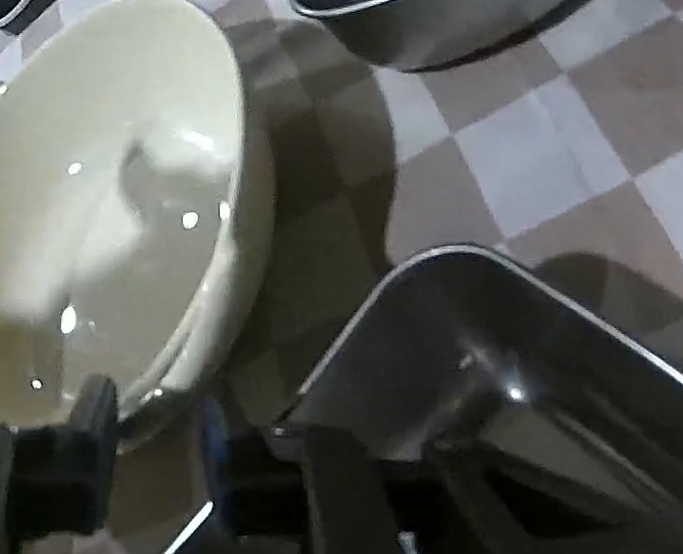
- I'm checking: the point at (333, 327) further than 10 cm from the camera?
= Yes.
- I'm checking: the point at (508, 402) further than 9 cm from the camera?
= Yes.
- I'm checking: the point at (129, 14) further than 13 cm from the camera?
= Yes.
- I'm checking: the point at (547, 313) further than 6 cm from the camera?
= Yes.
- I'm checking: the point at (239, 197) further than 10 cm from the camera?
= Yes.
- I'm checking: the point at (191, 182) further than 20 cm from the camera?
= Yes.
